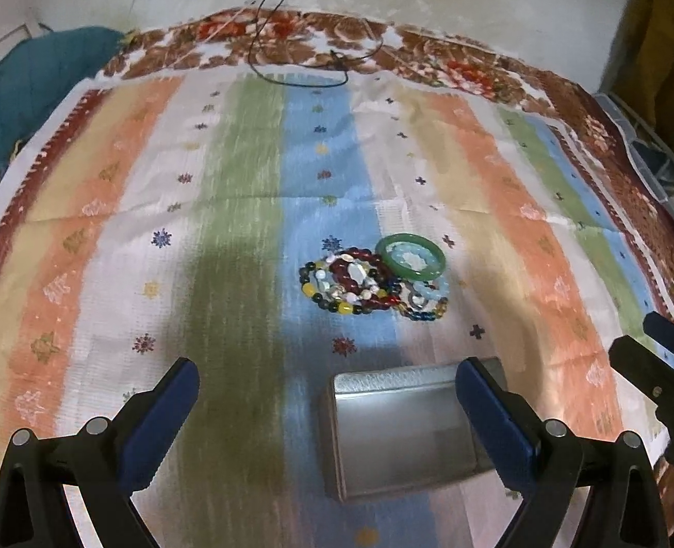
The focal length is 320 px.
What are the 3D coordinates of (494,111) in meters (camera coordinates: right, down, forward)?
(0.388, -0.397, 0.634)

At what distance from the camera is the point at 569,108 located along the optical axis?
28.82 inches

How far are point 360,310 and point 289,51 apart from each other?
66.7 centimetres

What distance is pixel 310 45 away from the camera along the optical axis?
64.3cm

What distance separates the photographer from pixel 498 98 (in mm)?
681

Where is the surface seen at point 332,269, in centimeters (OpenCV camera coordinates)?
(-0.5, -0.4, 32.2)

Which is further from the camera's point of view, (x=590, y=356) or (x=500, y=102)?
(x=500, y=102)

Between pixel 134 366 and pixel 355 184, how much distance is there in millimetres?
329

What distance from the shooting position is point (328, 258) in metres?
0.333

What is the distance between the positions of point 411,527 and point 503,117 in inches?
31.51

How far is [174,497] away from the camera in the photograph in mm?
178

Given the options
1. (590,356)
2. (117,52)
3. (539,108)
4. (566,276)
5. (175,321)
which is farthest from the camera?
(539,108)

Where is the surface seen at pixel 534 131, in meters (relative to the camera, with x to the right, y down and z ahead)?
(0.504, -0.360, 0.631)

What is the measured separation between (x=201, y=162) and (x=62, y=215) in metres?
0.217

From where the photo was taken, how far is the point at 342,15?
2.204 feet

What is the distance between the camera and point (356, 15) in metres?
0.682

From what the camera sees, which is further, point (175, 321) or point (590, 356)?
point (590, 356)

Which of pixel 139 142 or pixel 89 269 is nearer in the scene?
pixel 89 269

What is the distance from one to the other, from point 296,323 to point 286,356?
0.110 feet

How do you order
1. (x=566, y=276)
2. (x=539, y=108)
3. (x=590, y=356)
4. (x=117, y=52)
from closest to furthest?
(x=590, y=356) < (x=566, y=276) < (x=117, y=52) < (x=539, y=108)

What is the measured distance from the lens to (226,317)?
27.6cm

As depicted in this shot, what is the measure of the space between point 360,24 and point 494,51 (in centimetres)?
47.4

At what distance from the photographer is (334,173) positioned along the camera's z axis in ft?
1.334
